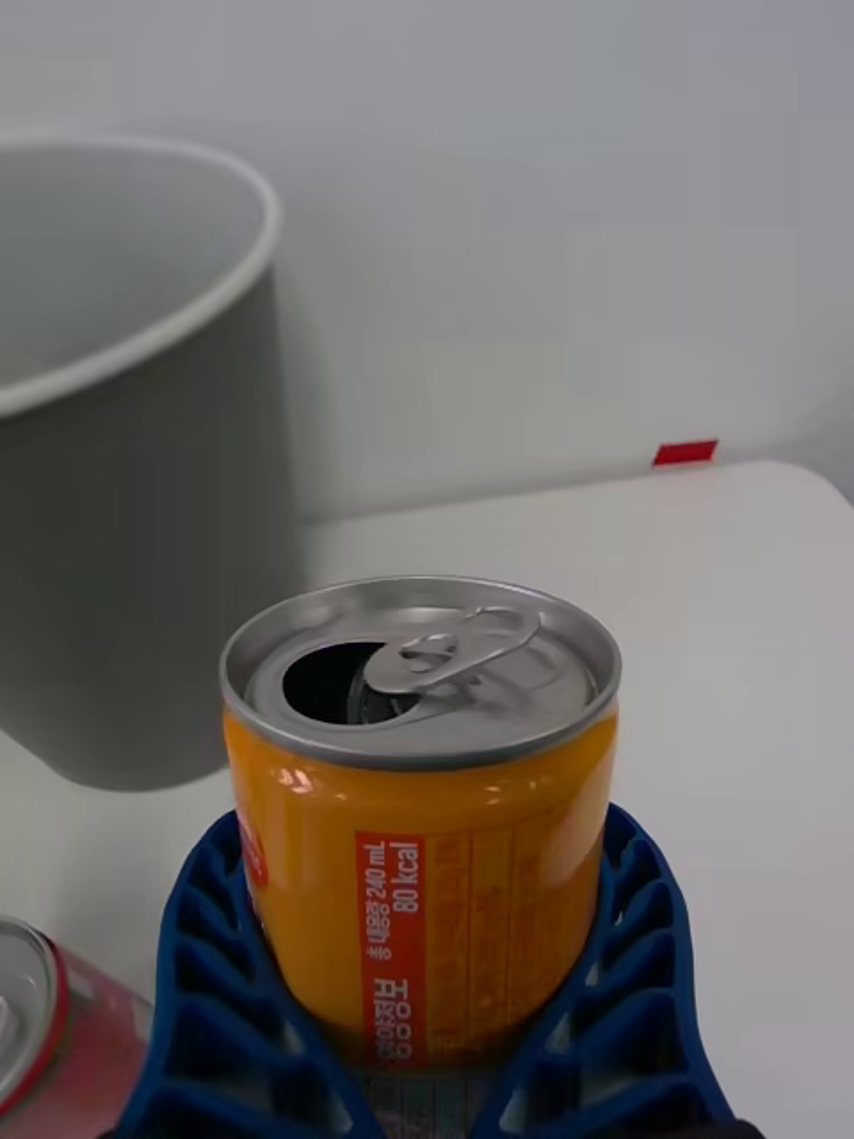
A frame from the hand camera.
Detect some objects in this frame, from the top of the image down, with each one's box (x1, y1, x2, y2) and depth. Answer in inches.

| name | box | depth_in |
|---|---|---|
| gray trash bin | [0, 137, 299, 790] | 8.4 |
| red soda can | [0, 917, 151, 1139] | 7.8 |

